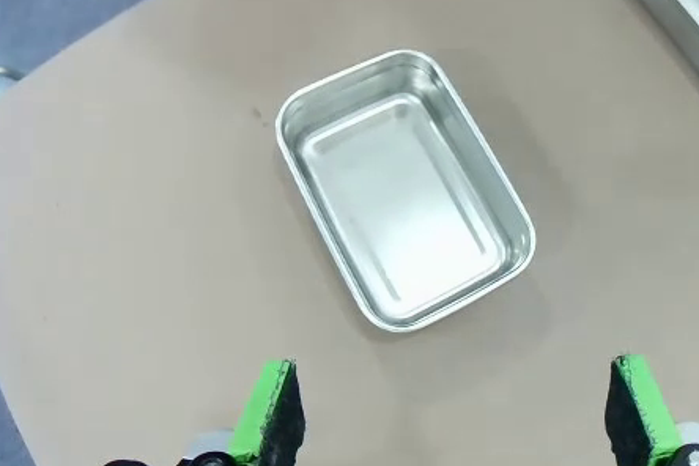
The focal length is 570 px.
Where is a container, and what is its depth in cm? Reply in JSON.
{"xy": [416, 210], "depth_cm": 42.7}
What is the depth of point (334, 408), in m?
0.385
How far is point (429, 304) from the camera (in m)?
0.407
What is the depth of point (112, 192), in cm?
41.0
